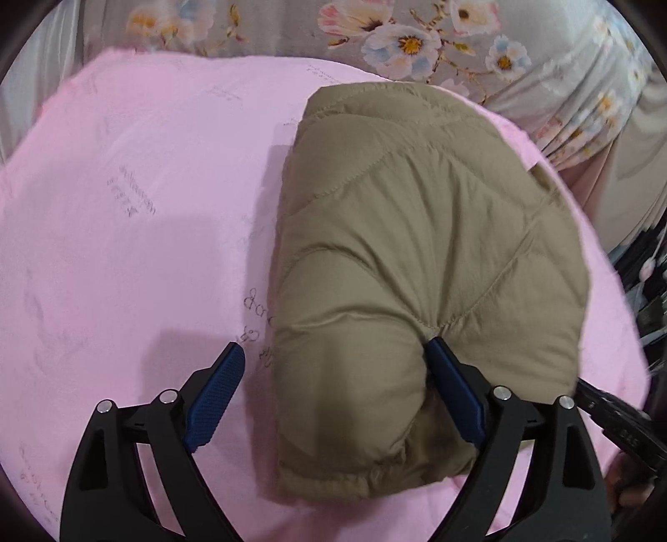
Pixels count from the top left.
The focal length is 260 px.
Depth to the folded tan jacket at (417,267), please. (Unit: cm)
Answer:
11.4 centimetres
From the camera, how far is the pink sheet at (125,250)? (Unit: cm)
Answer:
16.4 centimetres
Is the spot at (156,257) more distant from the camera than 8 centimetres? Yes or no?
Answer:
yes
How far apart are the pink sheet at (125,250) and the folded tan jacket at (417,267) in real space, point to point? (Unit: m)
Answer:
0.218 metres
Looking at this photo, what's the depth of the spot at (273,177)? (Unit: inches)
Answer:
9.8 inches
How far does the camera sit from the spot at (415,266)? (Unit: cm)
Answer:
11.3 centimetres
